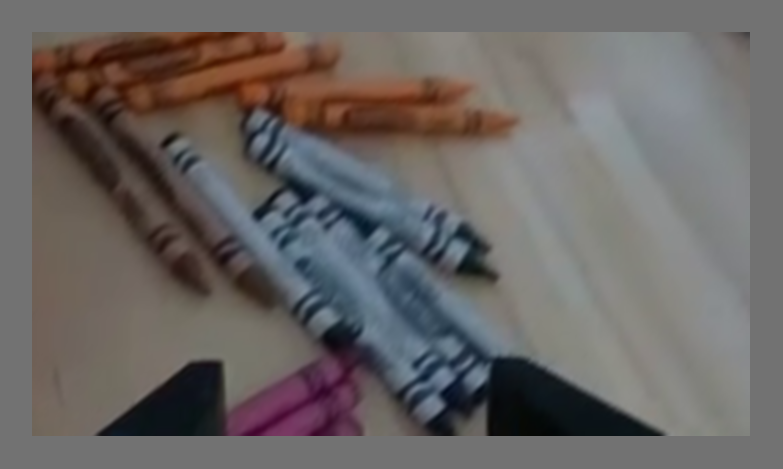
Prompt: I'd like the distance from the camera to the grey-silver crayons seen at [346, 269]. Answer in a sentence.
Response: Relative to the camera, the grey-silver crayons seen at [346, 269] sit at a depth of 27.0 centimeters.

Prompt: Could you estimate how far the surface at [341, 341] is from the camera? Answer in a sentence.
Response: Seen from the camera, the surface at [341, 341] lies at a depth of 25.9 centimeters.

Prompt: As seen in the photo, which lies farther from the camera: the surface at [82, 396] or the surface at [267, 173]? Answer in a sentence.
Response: For the surface at [82, 396] versus the surface at [267, 173], the deeper object is the surface at [267, 173].

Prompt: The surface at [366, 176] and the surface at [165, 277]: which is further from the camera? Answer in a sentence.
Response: Of the surface at [366, 176] and the surface at [165, 277], the one farther from the camera is the surface at [366, 176].

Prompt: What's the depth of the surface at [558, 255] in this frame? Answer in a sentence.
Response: In camera coordinates, the surface at [558, 255] has a depth of 31.2 centimeters.

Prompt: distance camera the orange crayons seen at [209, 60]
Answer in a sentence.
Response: The estimated depth of the orange crayons seen at [209, 60] from the camera is 30.1 centimeters.

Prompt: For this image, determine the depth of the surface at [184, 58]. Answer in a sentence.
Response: The distance between the camera and the surface at [184, 58] comes out to 29.7 centimeters.

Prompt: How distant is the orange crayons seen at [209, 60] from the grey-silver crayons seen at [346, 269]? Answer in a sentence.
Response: The real-world distance between the grey-silver crayons seen at [346, 269] and the orange crayons seen at [209, 60] is approximately 9.1 centimeters.

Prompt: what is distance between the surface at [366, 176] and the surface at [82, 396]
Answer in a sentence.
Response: The estimated distance from the surface at [82, 396] to the surface at [366, 176] is 11.5 centimeters.

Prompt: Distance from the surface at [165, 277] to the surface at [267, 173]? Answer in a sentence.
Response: distance from the surface at [267, 173] to the surface at [165, 277] is roughly 5.4 centimeters

